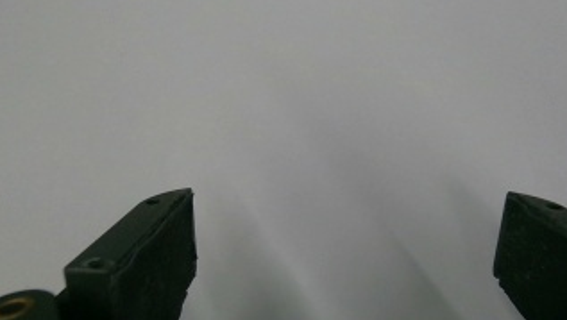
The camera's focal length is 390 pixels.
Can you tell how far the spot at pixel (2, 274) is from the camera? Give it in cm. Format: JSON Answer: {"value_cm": 13.4}
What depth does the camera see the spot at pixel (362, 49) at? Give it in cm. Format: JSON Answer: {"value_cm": 17.7}
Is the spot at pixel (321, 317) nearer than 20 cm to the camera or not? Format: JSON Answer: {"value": true}
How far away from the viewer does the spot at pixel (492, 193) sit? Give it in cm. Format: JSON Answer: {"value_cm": 13.9}
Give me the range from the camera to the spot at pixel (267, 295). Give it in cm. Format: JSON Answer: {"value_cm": 12.4}
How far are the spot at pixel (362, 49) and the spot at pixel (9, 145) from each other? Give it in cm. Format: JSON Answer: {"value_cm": 15.2}
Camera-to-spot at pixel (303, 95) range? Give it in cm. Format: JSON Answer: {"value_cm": 16.5}
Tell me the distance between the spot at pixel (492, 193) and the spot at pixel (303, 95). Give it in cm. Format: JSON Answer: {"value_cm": 8.4}
